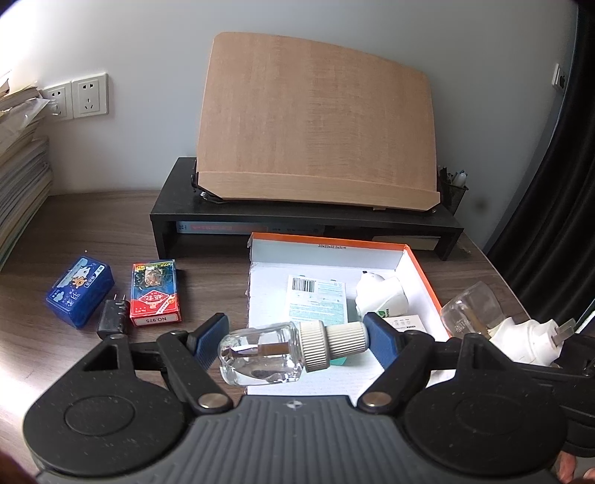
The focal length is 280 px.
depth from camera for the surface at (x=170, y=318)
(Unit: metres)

0.281

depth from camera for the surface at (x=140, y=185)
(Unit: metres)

0.493

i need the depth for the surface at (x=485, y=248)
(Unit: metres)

0.804

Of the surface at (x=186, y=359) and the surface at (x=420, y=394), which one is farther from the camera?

surface at (x=186, y=359)

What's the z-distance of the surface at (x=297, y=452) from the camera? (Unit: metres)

0.044

